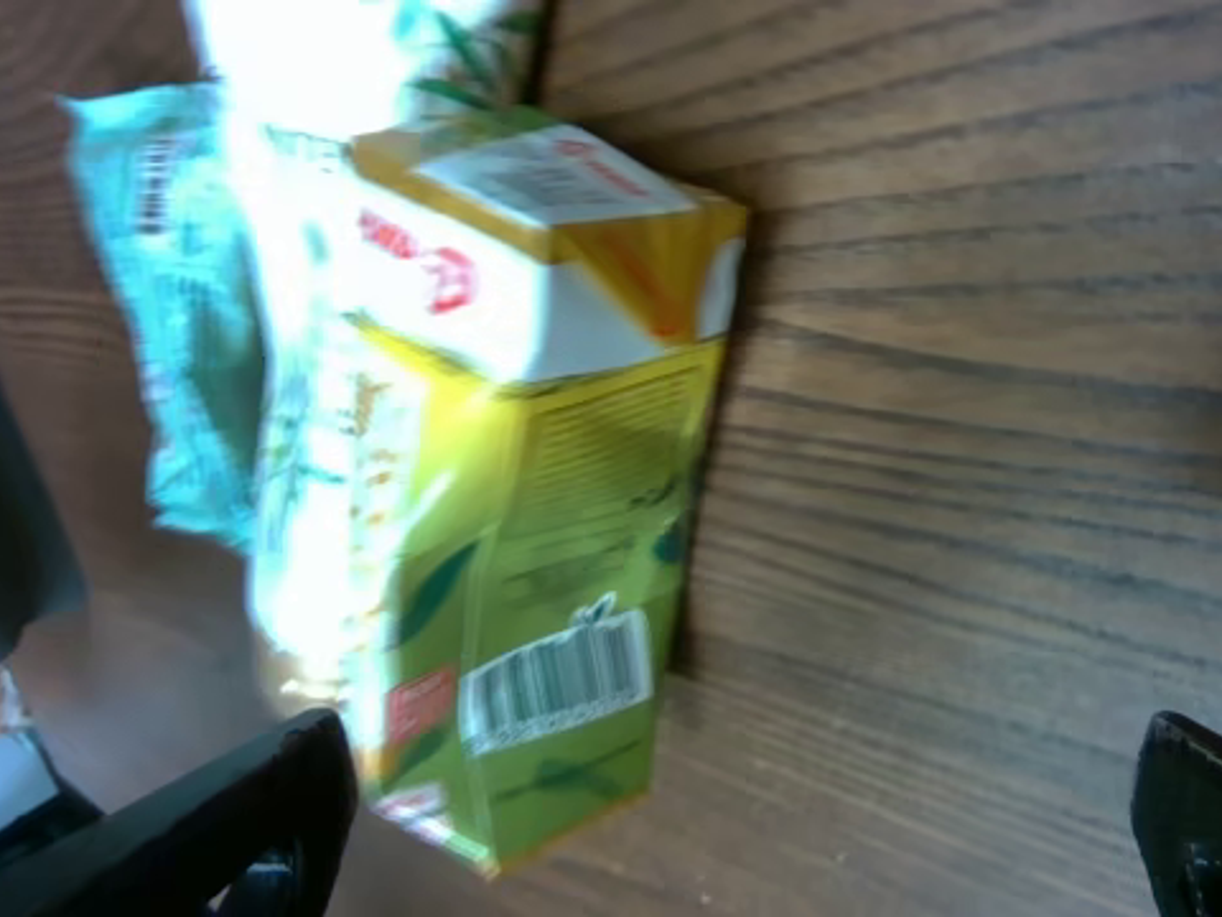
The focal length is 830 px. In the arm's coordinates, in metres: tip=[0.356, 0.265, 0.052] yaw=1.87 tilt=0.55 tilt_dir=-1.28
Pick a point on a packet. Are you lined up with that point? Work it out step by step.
Packet: pixel (538, 276)
Where the gripper would land: (930, 530)
Error right in the image ~ -0.039 m
Error up in the image ~ 0.049 m
Image right, in the arm's axes = (cos(yaw), sin(yaw)) = (cos(1.87), sin(1.87)) = (-0.295, 0.956)
Image up, in the arm's axes = (-sin(yaw), cos(yaw)) = (-0.956, -0.295)
Move = error right * image right + error up * image up = -0.039 * (-0.295, 0.956) + 0.049 * (-0.956, -0.295) = (-0.035, -0.052) m
Target = tip + move = (0.356, 0.265) + (-0.035, -0.052) = (0.321, 0.213) m
Distance to move = sqrt((-0.035)**2 + (-0.052)**2) = 0.063 m
Lined up (within 0.02 m)? 0.063 >= 0.02, so no
